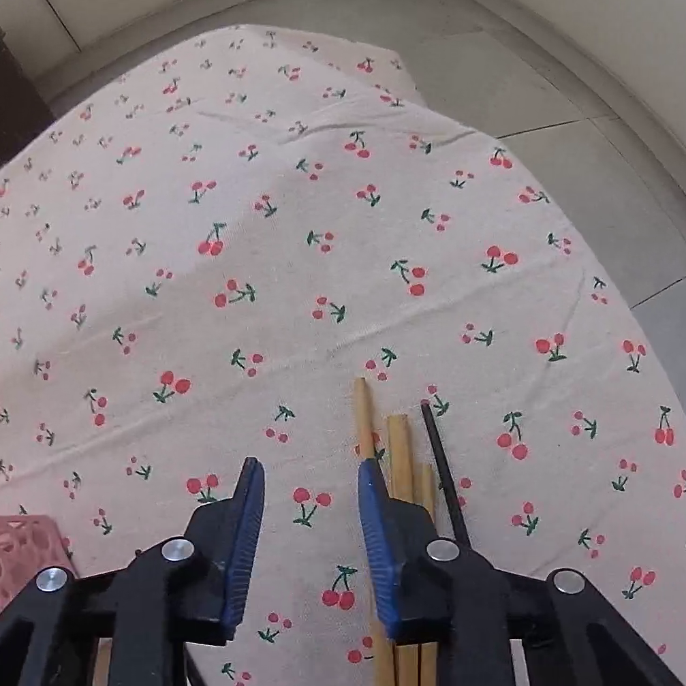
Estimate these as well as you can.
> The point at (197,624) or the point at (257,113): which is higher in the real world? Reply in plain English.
The point at (197,624) is higher.
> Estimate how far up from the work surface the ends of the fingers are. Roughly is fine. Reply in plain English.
I'd estimate 24 millimeters.
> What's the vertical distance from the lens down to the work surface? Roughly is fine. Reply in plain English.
The camera is at 158 millimeters.
